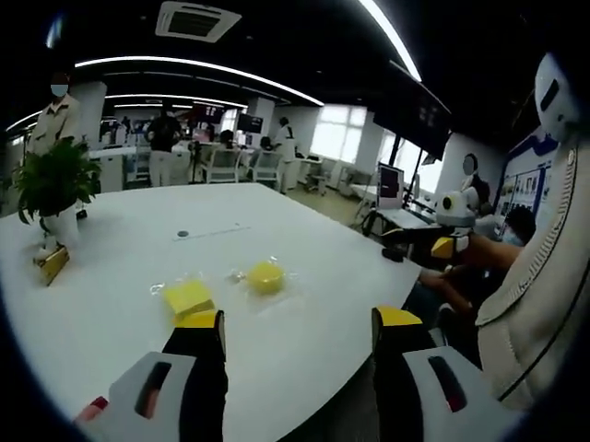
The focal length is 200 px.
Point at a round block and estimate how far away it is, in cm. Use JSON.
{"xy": [265, 275], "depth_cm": 42.9}
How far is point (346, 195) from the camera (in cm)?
528.5
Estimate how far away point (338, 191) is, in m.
5.491
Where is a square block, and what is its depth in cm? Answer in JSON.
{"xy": [187, 297], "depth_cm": 30.1}
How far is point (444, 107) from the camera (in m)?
0.772
